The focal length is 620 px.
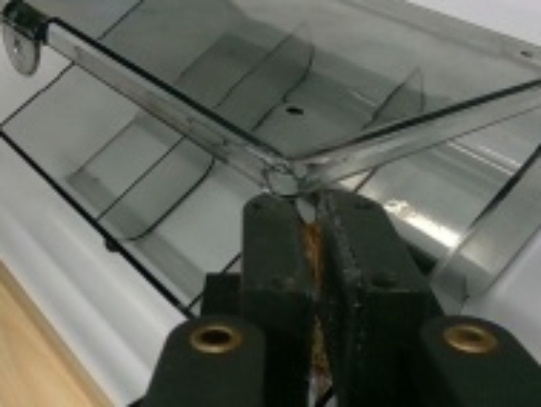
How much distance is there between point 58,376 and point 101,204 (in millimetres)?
74

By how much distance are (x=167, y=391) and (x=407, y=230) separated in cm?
17.1

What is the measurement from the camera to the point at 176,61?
0.497 feet

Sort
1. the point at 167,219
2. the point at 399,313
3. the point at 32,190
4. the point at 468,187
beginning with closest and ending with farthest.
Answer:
1. the point at 399,313
2. the point at 468,187
3. the point at 167,219
4. the point at 32,190

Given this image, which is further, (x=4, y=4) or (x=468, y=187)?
(x=468, y=187)

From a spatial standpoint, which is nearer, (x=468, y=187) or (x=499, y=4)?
(x=468, y=187)

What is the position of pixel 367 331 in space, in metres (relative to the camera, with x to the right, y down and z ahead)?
(0.011, 0.014, 0.071)

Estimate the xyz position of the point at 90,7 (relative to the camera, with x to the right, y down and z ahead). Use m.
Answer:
(-0.056, -0.060, 0.189)

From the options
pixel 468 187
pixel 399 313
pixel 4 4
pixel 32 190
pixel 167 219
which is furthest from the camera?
pixel 32 190

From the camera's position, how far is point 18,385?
0.259 meters

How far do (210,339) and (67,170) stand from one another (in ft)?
0.772

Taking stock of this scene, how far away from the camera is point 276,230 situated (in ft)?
0.268

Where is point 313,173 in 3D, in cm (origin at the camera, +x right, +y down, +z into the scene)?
(0.7, -0.5, 9.7)

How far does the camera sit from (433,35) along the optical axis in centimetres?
19.6

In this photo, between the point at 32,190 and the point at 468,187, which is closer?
the point at 468,187

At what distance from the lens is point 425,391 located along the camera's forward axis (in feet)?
0.217

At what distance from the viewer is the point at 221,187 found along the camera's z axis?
0.255 m

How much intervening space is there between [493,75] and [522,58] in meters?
0.017

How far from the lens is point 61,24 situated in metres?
0.175

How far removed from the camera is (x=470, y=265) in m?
0.175

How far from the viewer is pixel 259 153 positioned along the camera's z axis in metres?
0.099

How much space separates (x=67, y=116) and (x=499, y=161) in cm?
17.8
